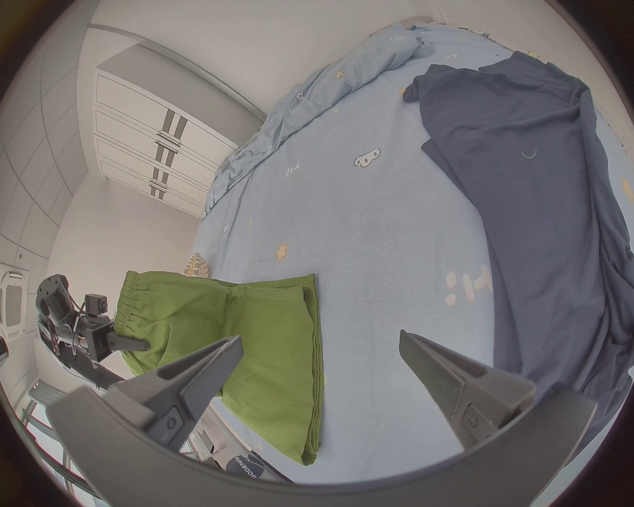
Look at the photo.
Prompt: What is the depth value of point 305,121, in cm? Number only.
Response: 49.1

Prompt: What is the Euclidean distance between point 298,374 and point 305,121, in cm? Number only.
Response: 68.2

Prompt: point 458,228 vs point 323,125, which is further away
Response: point 323,125

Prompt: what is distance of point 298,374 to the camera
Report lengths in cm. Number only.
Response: 21.1

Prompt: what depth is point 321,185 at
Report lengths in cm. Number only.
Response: 32.9

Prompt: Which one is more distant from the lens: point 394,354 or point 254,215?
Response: point 254,215

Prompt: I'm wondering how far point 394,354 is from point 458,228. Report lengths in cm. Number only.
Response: 15.1

